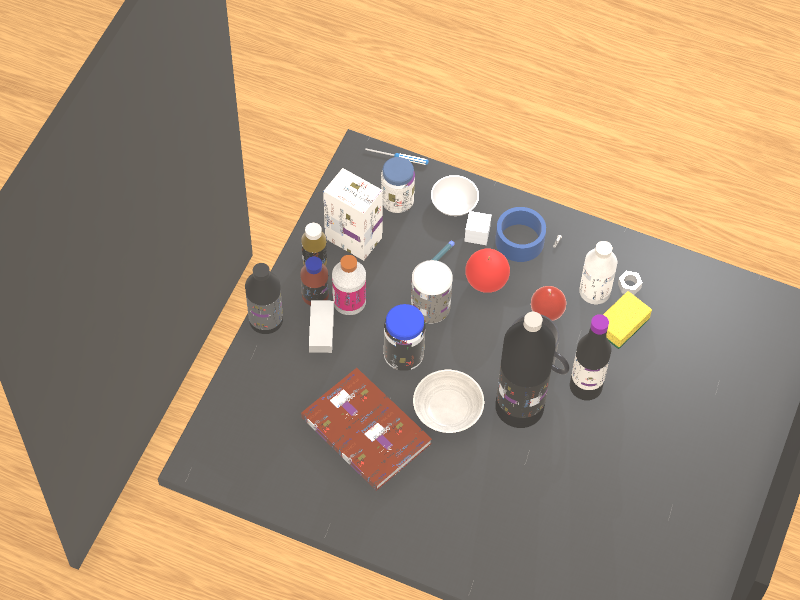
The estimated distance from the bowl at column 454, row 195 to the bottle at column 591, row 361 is 51 cm.
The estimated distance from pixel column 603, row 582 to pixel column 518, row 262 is 65 cm.
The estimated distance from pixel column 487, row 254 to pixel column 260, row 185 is 108 cm.
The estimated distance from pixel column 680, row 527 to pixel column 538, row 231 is 64 cm.
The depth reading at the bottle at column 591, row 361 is 310 cm.
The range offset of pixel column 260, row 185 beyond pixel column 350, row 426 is 106 cm.
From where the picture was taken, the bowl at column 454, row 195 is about 344 cm away.
